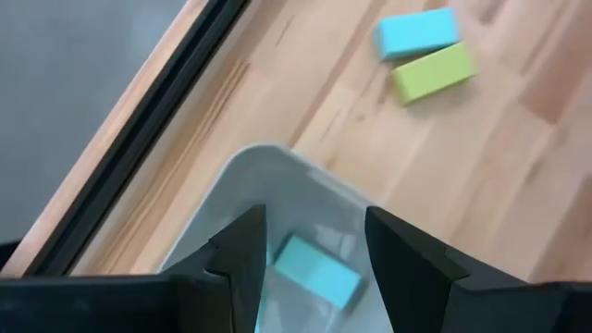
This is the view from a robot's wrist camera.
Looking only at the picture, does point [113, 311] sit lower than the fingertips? Yes.
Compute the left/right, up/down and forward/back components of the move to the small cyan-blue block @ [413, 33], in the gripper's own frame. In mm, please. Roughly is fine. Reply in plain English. In the end effector's own frame, reaching the small cyan-blue block @ [413, 33] takes a move of 83 mm to the right, 76 mm up and 166 mm forward.
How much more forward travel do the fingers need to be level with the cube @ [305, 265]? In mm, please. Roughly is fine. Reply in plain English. Estimated 90 mm.
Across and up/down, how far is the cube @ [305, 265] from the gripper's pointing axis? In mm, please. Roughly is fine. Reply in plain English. To center the cube @ [305, 265] on the tool axis, the gripper moves 5 mm to the left and 89 mm down.
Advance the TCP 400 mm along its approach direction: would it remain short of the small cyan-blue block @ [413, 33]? No.
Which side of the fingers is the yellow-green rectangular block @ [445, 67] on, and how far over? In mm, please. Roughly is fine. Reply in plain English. Roughly 108 mm to the right for the yellow-green rectangular block @ [445, 67].
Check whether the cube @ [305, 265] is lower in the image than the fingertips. Yes.
